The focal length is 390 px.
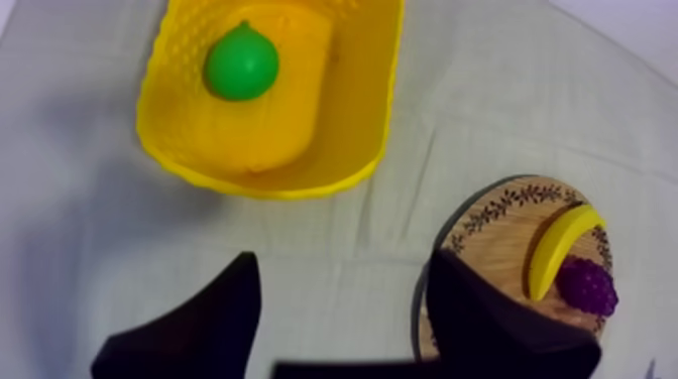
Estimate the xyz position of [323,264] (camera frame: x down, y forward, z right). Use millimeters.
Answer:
(74, 397, -16)

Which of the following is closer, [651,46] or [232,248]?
[232,248]

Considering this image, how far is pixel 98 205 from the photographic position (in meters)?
0.35

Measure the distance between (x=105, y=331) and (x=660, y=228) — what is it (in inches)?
32.46

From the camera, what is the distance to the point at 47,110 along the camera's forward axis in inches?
13.46

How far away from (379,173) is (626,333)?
1.630 feet

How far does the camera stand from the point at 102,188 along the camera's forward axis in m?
0.35

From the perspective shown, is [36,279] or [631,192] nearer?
[36,279]

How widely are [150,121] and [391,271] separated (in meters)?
0.28

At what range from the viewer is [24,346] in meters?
0.32

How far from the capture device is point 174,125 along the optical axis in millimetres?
318

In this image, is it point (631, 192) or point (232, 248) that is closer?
point (232, 248)

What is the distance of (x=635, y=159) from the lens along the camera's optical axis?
49.1 centimetres

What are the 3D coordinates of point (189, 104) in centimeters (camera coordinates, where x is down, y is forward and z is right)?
(-8.4, 34.7, -14.2)

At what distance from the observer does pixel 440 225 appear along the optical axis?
421 millimetres

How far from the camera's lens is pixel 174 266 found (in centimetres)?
36.7

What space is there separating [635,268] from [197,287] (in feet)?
2.06
